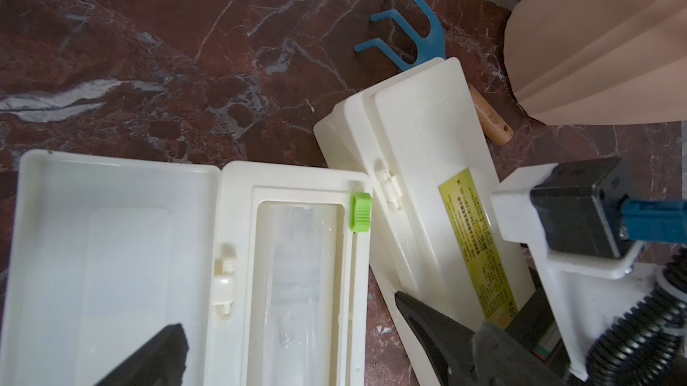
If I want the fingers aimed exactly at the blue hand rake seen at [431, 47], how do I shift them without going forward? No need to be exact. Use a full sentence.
Lining the jaws up with the blue hand rake seen at [431, 47] requires a translation of 10 centimetres to the right and 6 centimetres up.
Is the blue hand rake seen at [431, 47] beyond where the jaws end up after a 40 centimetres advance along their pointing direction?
No
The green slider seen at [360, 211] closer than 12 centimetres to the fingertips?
Yes
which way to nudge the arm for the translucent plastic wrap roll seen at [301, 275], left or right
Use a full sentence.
For alignment with the translucent plastic wrap roll seen at [301, 275], the direction of travel is left.
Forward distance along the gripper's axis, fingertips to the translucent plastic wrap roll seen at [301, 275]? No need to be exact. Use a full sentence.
Counting only the direction the gripper points, the translucent plastic wrap roll seen at [301, 275] is ahead of the jaw tips by 7 centimetres.
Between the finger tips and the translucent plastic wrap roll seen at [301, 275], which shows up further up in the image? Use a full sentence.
In the image, the translucent plastic wrap roll seen at [301, 275] appears further up.
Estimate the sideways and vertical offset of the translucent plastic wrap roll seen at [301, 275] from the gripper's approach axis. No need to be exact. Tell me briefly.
Go 2 centimetres to the left and 4 centimetres down.
